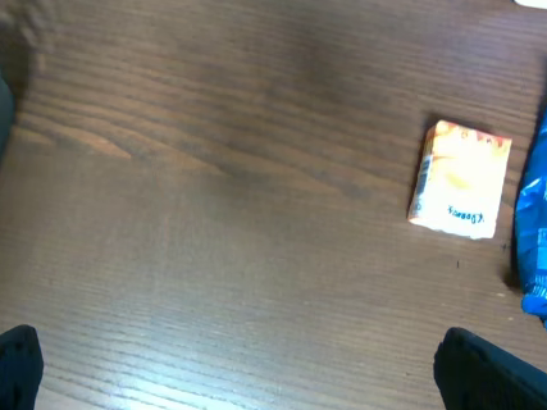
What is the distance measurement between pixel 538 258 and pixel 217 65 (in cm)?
27.4

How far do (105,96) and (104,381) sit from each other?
217 mm

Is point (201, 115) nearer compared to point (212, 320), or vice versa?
point (212, 320)

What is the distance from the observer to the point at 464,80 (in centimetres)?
34.8

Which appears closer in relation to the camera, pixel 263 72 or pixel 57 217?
pixel 57 217

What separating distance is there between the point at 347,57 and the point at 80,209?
244mm

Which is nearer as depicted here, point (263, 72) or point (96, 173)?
point (96, 173)

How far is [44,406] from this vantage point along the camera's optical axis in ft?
0.934

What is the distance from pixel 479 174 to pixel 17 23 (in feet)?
1.246

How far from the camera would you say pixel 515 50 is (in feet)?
1.166

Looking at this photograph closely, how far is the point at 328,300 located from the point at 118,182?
18.3cm

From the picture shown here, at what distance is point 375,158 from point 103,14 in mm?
251

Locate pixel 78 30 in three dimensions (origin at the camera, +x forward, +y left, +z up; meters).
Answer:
(0.327, 0.160, 0.144)

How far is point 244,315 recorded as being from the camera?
30.6 cm

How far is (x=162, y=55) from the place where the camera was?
0.330 m

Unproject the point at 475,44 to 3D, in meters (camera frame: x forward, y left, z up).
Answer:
(0.353, -0.165, 0.132)

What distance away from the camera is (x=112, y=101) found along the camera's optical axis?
1.053 feet

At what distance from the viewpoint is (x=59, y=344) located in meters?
0.292

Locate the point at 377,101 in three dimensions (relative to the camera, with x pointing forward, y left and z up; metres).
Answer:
(0.339, -0.082, 0.082)

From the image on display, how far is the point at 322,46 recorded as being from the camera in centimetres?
34.2

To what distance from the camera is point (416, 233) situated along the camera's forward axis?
1.069 feet
